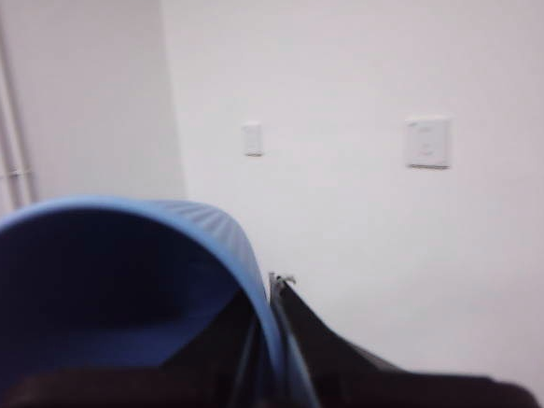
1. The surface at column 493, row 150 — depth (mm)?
696 millimetres
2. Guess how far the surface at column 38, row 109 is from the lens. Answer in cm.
118.5 centimetres
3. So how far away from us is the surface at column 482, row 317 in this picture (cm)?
77.8 centimetres
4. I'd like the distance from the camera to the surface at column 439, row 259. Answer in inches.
32.1 inches
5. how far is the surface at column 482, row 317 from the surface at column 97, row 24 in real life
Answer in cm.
118.6 centimetres
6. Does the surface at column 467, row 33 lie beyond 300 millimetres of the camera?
Yes
